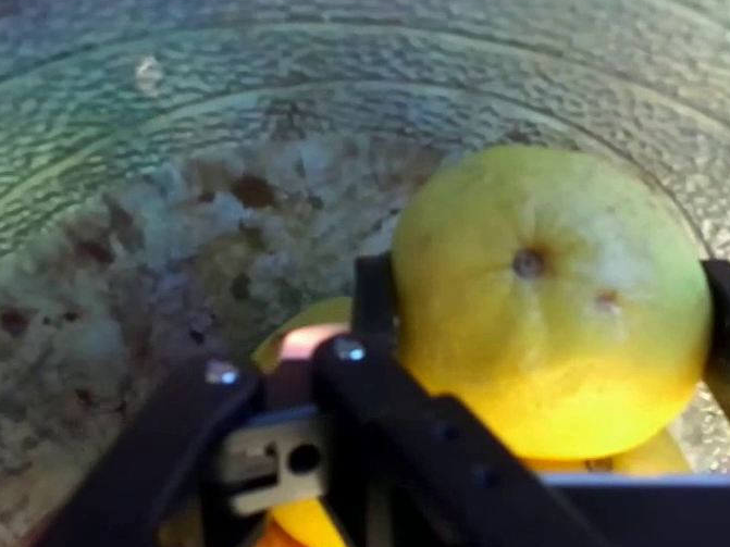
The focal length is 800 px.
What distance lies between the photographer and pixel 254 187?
0.204m

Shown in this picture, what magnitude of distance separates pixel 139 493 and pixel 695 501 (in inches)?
2.53

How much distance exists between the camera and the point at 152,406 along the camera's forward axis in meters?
0.109

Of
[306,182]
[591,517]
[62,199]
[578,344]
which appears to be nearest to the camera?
[591,517]

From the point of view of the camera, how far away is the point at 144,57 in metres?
0.137

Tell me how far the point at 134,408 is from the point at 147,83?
108mm

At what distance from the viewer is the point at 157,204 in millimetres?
203

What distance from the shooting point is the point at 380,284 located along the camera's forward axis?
0.489ft

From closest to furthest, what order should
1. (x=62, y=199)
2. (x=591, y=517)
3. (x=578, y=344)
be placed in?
(x=591, y=517), (x=578, y=344), (x=62, y=199)

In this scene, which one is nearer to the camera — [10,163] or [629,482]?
[629,482]

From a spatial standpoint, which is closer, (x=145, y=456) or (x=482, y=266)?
(x=145, y=456)

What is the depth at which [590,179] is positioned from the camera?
14.6 cm

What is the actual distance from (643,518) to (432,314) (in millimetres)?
60

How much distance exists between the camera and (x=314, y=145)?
7.96 inches

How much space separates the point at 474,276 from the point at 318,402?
0.130ft

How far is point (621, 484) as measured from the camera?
0.096 m

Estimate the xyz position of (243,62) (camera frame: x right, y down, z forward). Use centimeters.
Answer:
(-2.2, -3.9, 14.6)

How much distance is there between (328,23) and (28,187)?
70 mm

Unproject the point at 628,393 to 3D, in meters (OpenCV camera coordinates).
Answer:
(0.047, 0.021, 0.140)

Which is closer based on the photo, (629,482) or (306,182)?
(629,482)

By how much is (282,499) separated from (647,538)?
0.055m

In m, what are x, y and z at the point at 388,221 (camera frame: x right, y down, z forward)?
(0.007, -0.014, 0.213)

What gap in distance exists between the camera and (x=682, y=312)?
14.2 cm
